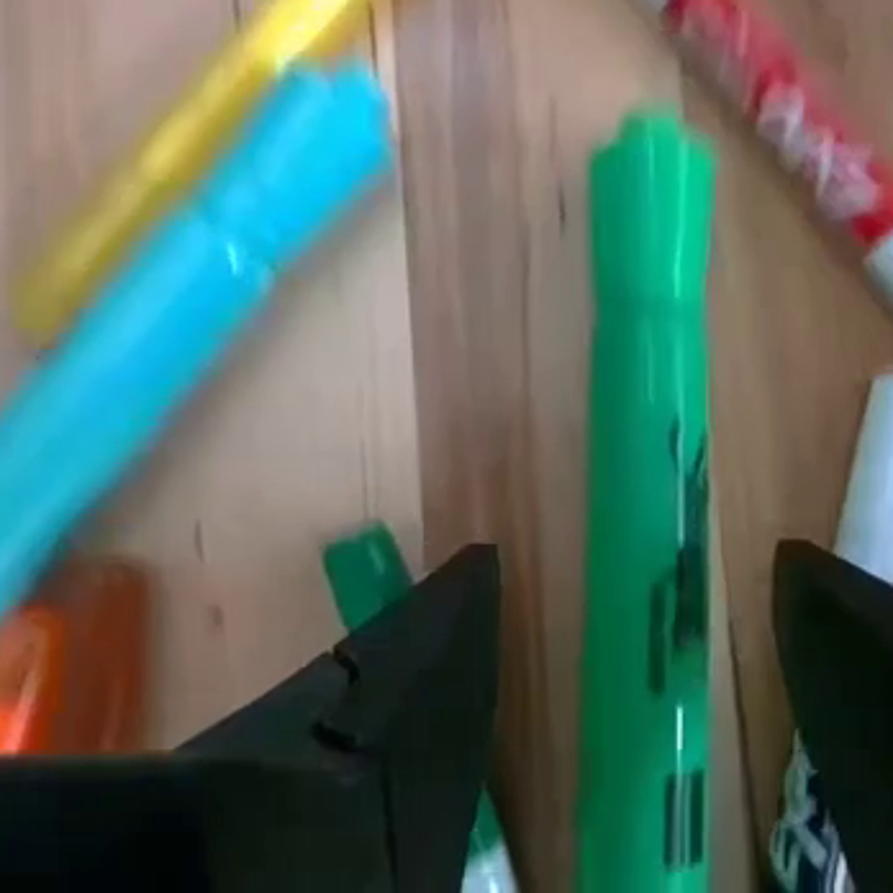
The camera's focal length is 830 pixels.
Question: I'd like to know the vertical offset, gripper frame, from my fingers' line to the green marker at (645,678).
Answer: Move 1.1 centimeters down.

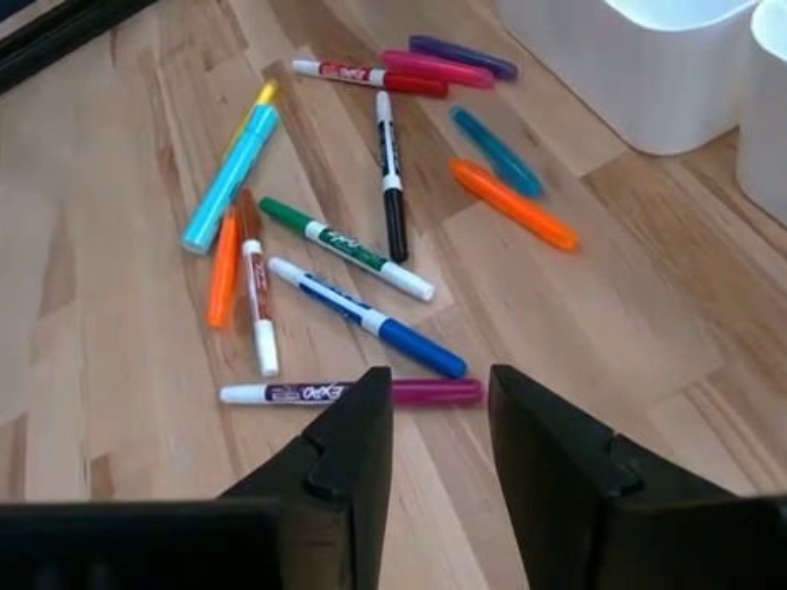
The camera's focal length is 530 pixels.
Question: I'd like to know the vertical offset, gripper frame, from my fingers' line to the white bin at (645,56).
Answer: Move 7.2 centimeters up.

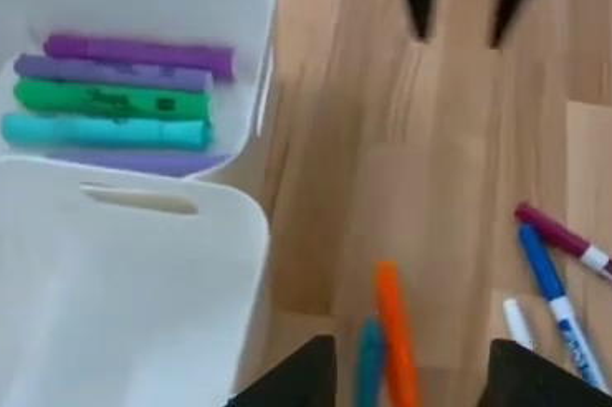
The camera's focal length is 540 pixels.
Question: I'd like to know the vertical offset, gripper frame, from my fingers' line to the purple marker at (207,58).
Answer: Move 6.8 centimeters up.

